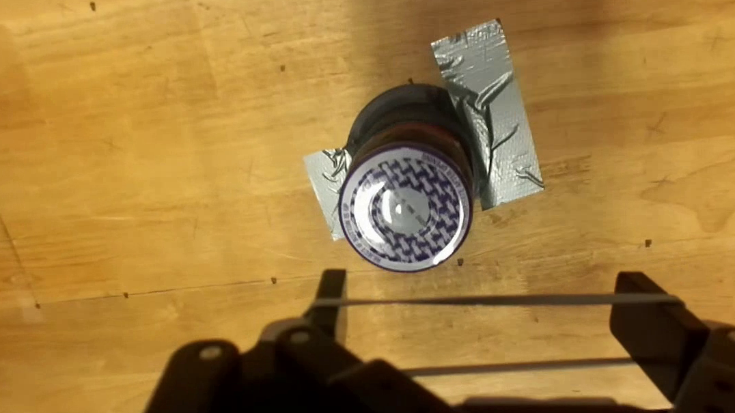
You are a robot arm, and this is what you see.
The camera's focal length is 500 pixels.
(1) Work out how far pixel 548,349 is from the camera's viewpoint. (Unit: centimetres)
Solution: The depth is 40.5 cm.
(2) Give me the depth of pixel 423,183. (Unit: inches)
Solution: Approximately 9.3 in.
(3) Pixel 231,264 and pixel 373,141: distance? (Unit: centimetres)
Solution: It comes to 21.7 cm.
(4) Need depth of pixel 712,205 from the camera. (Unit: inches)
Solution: Roughly 14.0 in from the viewpoint.
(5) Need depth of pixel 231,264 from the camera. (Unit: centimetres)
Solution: Maybe 42.0 cm.
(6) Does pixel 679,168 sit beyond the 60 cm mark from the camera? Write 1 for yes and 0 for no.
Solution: 0
